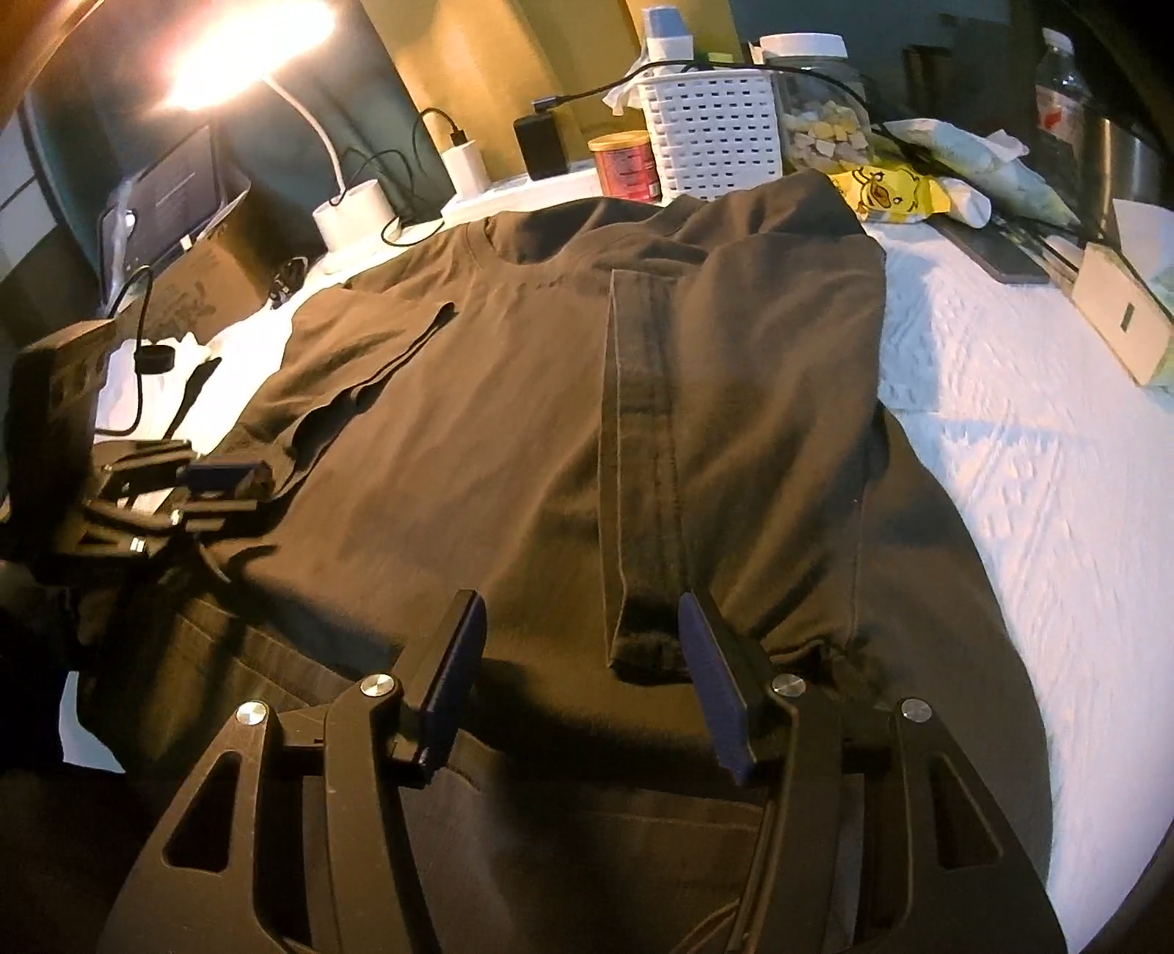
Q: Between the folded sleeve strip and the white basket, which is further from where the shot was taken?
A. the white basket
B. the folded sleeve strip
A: A
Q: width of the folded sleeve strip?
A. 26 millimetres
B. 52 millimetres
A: A
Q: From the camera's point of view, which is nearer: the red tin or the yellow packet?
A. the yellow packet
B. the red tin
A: A
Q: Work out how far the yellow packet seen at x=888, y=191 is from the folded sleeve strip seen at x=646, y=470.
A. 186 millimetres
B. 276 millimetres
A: B
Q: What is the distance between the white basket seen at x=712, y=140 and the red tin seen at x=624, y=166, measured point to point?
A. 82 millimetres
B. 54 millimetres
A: A
